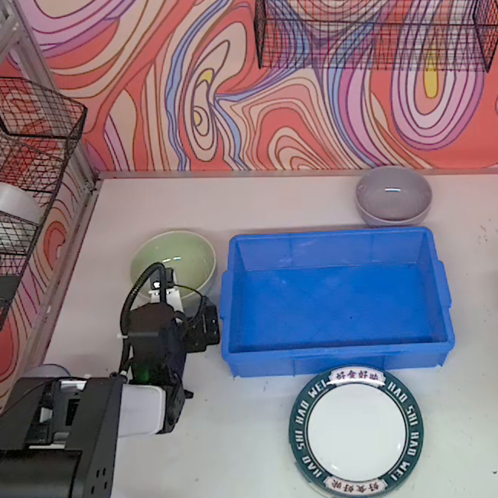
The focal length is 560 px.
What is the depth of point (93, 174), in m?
1.250
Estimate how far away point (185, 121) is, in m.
1.179
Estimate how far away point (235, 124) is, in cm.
118.7
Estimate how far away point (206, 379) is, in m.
0.939
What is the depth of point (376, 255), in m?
1.061
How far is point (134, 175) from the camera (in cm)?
127.3
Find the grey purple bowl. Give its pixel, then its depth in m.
(395, 195), 1.158 m
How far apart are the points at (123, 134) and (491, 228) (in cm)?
79.9
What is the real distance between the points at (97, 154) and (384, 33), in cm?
66.9
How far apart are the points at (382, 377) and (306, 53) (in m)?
0.611
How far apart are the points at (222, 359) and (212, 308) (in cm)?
8.1
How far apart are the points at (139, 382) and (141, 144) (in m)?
0.634
